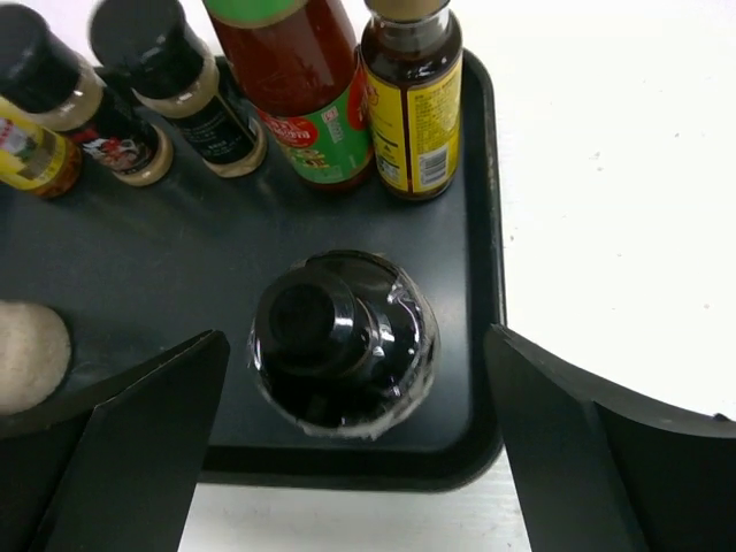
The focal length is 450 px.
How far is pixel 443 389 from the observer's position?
23.4 cm

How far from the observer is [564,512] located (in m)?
0.090

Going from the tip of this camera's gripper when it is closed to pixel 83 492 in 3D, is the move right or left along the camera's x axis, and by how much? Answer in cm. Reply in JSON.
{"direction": "left", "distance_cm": 4.3}

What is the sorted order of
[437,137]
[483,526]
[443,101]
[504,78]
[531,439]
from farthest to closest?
[504,78]
[483,526]
[437,137]
[443,101]
[531,439]

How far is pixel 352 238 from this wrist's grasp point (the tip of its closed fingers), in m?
0.118

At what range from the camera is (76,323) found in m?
0.269

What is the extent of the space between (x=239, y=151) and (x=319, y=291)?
0.178 metres

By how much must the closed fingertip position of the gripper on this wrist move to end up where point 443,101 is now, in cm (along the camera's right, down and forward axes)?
(3.4, -8.9, 2.7)

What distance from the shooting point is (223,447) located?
240 millimetres

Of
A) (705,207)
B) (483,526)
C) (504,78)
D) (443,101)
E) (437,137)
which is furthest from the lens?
(504,78)

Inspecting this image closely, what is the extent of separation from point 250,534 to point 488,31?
32.0 centimetres

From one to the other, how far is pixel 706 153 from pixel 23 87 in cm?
33.8

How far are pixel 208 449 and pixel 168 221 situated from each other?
13.7 centimetres

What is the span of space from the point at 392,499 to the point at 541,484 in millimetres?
144

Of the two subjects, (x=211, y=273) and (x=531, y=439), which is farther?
(x=211, y=273)

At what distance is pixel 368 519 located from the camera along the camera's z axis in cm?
22.6

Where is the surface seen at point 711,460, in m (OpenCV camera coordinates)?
(0.039, 0.020, 0.051)

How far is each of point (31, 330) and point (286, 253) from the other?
14.6cm

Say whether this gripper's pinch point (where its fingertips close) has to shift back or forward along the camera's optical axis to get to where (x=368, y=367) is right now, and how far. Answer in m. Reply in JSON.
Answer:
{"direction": "back", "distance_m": 0.030}

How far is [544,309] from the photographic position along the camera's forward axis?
238 millimetres

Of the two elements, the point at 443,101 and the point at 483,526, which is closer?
the point at 443,101

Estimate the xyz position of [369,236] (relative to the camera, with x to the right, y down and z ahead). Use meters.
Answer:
(0.000, -0.025, 0.258)

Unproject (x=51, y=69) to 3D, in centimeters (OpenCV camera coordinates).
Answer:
(-13.9, -9.1, 19.4)

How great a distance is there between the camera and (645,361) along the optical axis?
22.7cm

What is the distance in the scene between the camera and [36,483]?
0.211 ft

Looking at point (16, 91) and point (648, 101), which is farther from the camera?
point (648, 101)

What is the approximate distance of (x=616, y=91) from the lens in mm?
261
